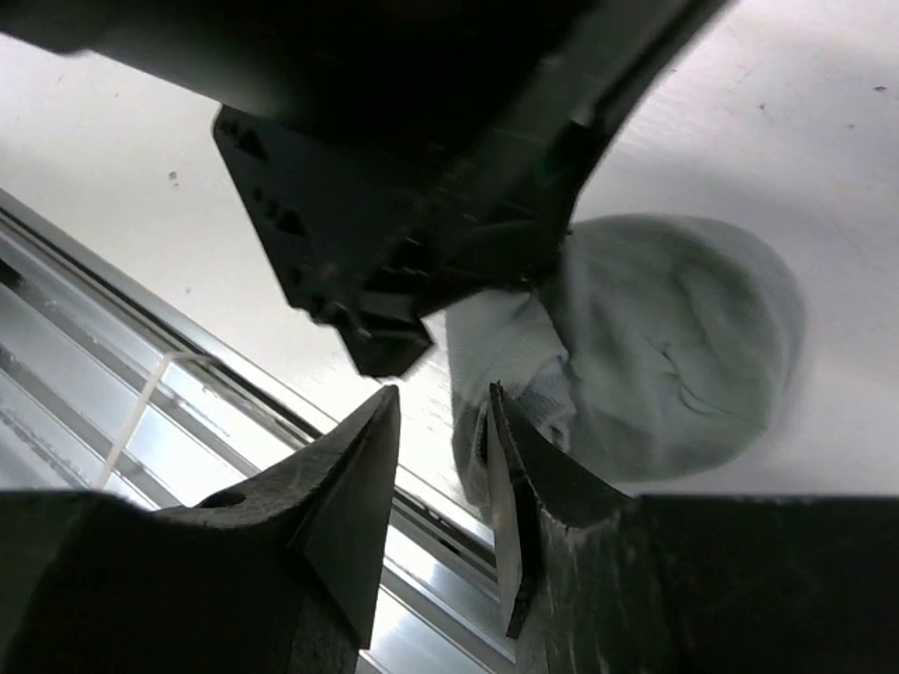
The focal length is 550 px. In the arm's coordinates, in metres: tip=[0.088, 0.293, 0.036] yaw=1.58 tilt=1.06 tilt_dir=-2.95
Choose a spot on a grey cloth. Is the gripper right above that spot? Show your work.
Grey cloth: pixel (651, 357)
Spot straight below the gripper: (461, 404)
Gap right in the picture ≈ 0.054 m
Gap up in the picture ≈ 0.014 m
Picture right, in the arm's axes = (cos(yaw), sin(yaw)) = (cos(1.58), sin(1.58)) = (-0.009, 1.000)
Picture up, in the arm's axes = (-sin(yaw), cos(yaw)) = (-1.000, -0.009)
Move = gap right × picture right + gap up × picture up = 0.054 × (-0.009, 1.000) + 0.014 × (-1.000, -0.009) = (-0.014, 0.054) m
New position = tip + move = (0.088, 0.293) + (-0.014, 0.054) = (0.074, 0.347) m
Distance to move = √((-0.014)² + 0.054²) = 0.056 m
Lined up (within 0.02 m)? 0.056 ≥ 0.02, so no
